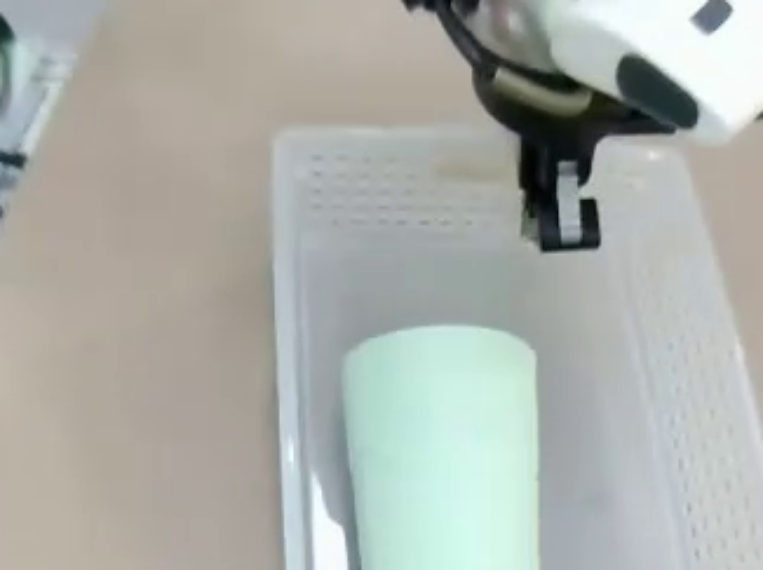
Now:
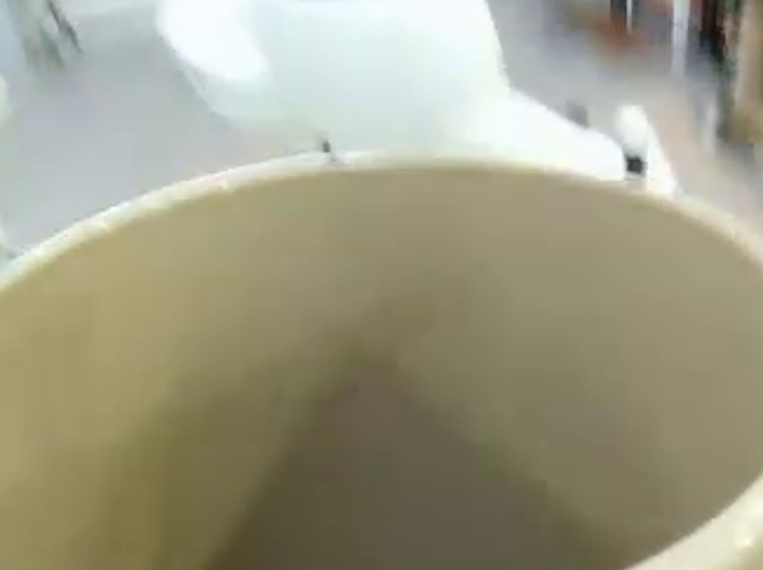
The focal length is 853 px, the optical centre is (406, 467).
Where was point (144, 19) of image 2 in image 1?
out of view
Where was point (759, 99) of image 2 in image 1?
out of view
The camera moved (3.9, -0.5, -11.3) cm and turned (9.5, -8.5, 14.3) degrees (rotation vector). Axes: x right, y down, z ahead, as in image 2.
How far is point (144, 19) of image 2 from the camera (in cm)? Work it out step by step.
In image 1: out of view, so can't triangulate
Estimated depth: about 345.1 cm
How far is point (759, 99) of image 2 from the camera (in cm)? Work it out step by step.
In image 1: out of view, so can't triangulate
Estimated depth: about 209.1 cm
